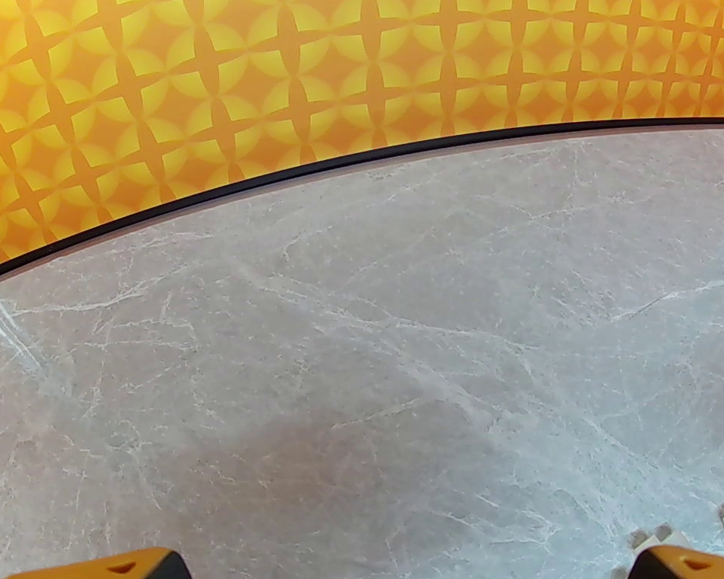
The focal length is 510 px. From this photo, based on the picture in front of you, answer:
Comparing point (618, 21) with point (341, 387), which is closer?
point (341, 387)

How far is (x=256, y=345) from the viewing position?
368 millimetres

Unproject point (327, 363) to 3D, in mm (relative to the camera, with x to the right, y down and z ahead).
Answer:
(-24, 51, 352)

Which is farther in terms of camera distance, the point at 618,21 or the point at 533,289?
the point at 618,21

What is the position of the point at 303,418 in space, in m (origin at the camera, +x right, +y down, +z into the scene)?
(-0.038, 0.083, 0.324)

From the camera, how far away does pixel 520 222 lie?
42.9 cm

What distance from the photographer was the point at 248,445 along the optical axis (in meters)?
0.315

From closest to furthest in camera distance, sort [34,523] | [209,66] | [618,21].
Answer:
[34,523]
[209,66]
[618,21]

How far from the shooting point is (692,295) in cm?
35.8

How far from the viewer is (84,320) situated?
405 millimetres

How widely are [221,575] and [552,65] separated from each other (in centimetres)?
55.7

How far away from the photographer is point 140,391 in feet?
1.148

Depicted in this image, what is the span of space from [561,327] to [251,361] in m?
0.224

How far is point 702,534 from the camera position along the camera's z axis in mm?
234

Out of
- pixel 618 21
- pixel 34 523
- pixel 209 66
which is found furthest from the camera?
pixel 618 21

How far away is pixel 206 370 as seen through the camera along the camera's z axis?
357 millimetres

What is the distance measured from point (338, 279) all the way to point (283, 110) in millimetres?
193

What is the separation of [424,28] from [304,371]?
0.335 metres

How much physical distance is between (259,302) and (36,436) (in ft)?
0.714

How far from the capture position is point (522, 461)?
0.288 meters

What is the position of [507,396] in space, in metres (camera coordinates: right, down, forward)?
(0.095, 0.069, 0.320)

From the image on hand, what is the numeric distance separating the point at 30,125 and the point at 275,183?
0.278 metres
